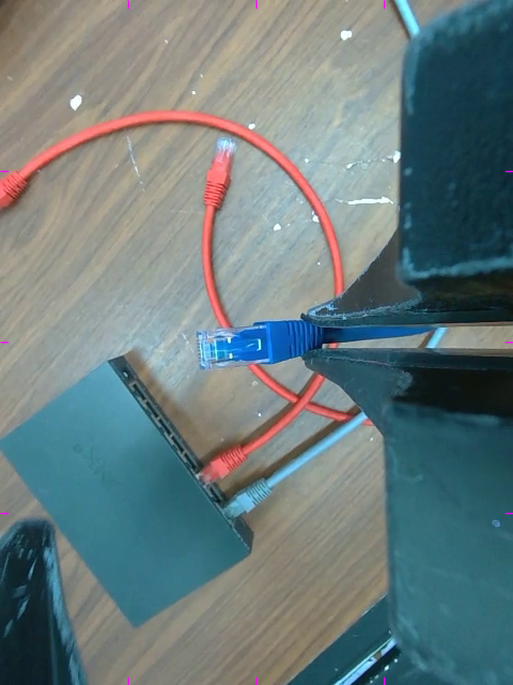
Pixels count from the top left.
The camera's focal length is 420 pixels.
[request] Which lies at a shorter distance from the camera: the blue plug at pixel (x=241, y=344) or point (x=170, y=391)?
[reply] the blue plug at pixel (x=241, y=344)
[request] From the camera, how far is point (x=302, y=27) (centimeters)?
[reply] 26.8 cm
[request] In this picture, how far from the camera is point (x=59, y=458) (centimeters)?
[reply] 27.8 cm
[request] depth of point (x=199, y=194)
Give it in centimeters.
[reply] 28.1 cm
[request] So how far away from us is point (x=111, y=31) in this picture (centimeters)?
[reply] 27.6 cm
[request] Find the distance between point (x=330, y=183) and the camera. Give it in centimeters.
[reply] 27.5 cm
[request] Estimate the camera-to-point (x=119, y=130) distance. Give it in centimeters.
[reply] 27.9 cm
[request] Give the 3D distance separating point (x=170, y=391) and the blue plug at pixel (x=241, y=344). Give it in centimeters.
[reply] 18.3 cm
